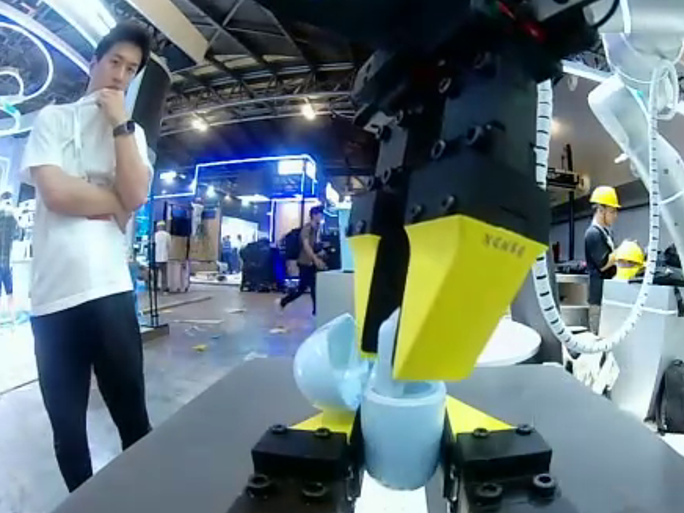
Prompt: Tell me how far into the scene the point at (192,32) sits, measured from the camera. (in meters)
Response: around 3.05 metres

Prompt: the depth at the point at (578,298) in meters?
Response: around 2.14 metres

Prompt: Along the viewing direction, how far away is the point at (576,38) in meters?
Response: around 0.06 metres

